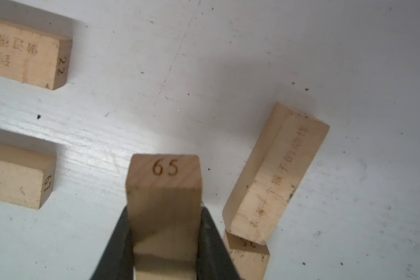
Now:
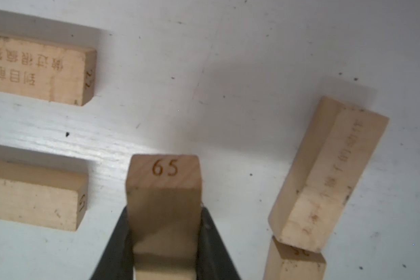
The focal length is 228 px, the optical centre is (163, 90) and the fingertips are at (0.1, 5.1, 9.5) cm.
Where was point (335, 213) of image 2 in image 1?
[279, 208]
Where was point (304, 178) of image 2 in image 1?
[254, 175]
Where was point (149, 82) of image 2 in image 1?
[120, 74]
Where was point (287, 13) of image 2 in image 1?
[249, 23]
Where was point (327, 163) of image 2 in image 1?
[274, 162]
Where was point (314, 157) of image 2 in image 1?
[263, 156]
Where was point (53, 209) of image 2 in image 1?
[18, 186]
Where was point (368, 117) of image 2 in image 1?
[311, 123]
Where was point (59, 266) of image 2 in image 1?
[22, 245]
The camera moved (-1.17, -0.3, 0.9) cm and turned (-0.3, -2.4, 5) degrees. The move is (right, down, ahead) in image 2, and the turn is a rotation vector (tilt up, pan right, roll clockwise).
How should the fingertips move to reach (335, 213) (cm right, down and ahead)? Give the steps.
In image 1: (279, 208)
Lens distortion: small
With the camera's turn undone = (279, 208) rotated by (0.3, 2.4, -5) degrees = (301, 198)
Disparity in x = 301 - 335 = -34 px
Pixels from centre = 301 - 163 = 138 px
Depth = (focal length * move right - pixels from centre * move ahead) / disparity = (228 * (-1.17) - 138 * 0.9) / (-34) = (-266.76 - 124.2) / (-34) = -390.96 / (-34) = 11.5 cm
Right of the camera ≈ 8.7 cm
Down from the camera ≈ 5.8 cm
Offset = (right, down, depth) - fingertips = (8.7, 5.8, 11.5) - (0.1, 5.1, 9.5) = (8.6, 0.7, 2.0) cm
Between the fingers? no
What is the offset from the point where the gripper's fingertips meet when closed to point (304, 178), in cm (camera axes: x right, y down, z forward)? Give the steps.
In image 1: (254, 175)
Lens distortion: small
With the camera's turn undone = (254, 175) rotated by (0.3, 2.4, -5) degrees = (272, 166)
Disparity in x = 272 - 304 = -32 px
Pixels from centre = 272 - 163 = 109 px
Depth = (focal length * move right - pixels from centre * move ahead) / disparity = (228 * (-1.17) - 109 * 0.9) / (-32) = (-266.76 - 98.1) / (-32) = -364.86 / (-32) = 11.4 cm
Right of the camera ≈ 7.1 cm
Down from the camera ≈ 4.1 cm
Offset = (right, down, depth) - fingertips = (7.1, 4.1, 11.4) - (0.1, 5.1, 9.5) = (7.0, -1.0, 1.9) cm
Between the fingers? no
